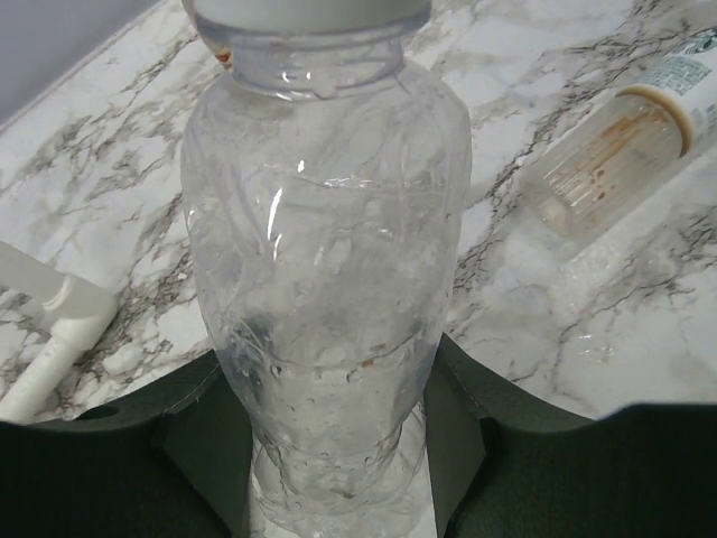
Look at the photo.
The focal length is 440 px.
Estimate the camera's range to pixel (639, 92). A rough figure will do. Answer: I'd estimate 25 centimetres.
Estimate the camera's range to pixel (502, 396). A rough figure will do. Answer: I'd estimate 8 centimetres.
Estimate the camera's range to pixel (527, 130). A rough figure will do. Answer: I'd estimate 31 centimetres.
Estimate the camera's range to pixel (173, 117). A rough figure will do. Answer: I'd estimate 42 centimetres.
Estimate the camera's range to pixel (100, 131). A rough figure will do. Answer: I'd estimate 45 centimetres.
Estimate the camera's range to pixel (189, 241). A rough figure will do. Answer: I'd estimate 38 centimetres.
